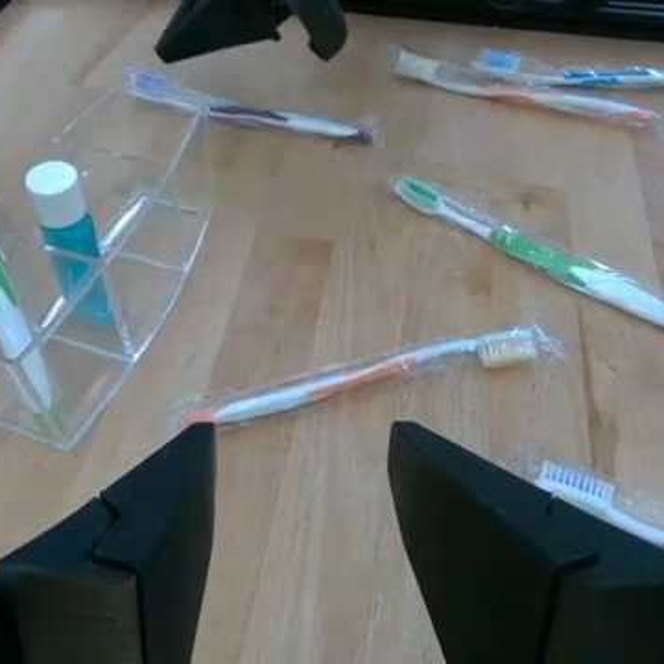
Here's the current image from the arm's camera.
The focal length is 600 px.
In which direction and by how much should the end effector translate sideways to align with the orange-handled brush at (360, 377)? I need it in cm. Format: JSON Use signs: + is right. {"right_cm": 4.7}
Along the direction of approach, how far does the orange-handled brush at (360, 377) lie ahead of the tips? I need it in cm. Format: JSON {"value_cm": 17.8}
